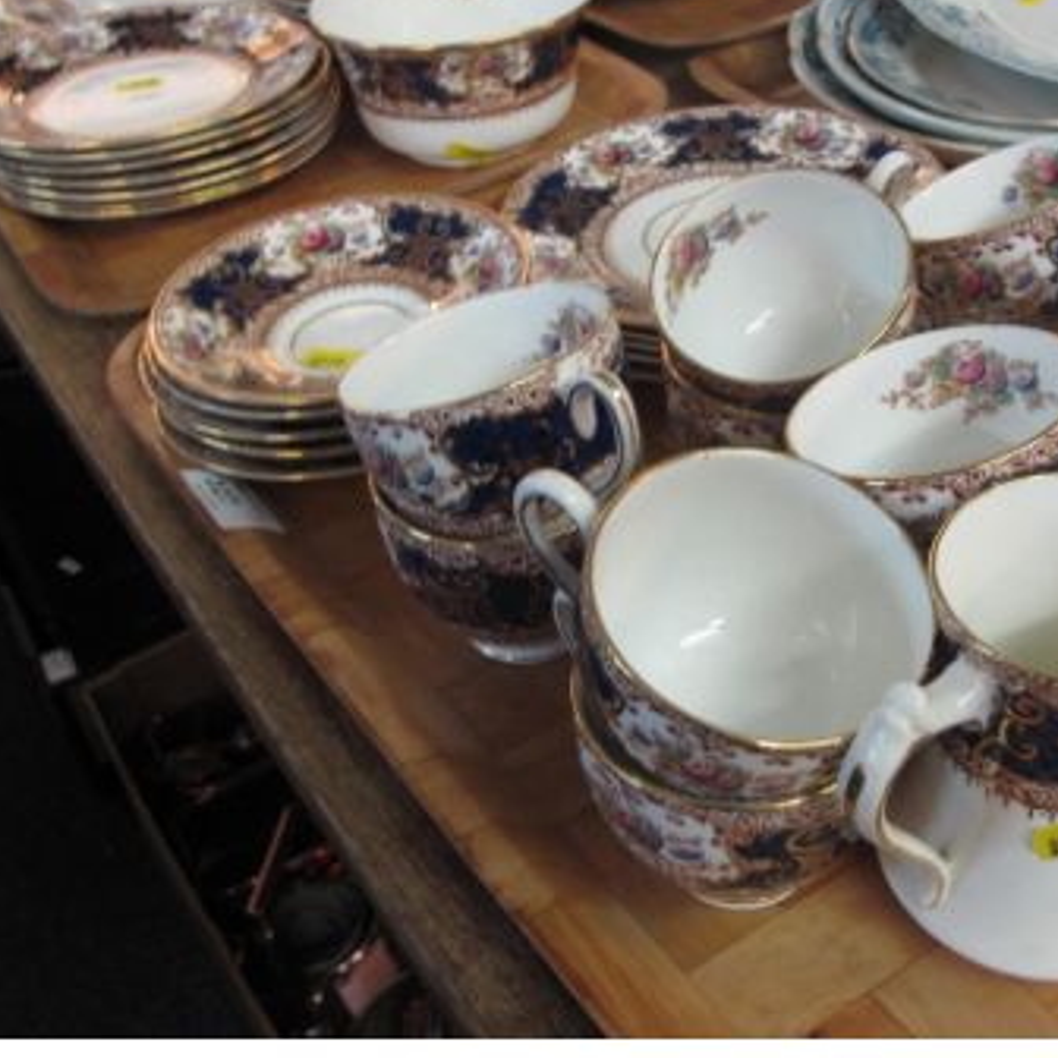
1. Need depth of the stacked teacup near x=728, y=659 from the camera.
25.1 inches
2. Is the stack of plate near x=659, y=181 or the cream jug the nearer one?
the cream jug
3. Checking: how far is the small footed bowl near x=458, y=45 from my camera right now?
32.0 inches
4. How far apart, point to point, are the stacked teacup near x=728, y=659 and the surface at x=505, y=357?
4.5 inches
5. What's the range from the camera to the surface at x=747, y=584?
25.0 inches
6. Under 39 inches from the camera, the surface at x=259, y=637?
yes
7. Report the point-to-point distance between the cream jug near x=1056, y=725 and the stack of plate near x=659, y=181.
12.7 inches
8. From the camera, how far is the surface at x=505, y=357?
26.2 inches
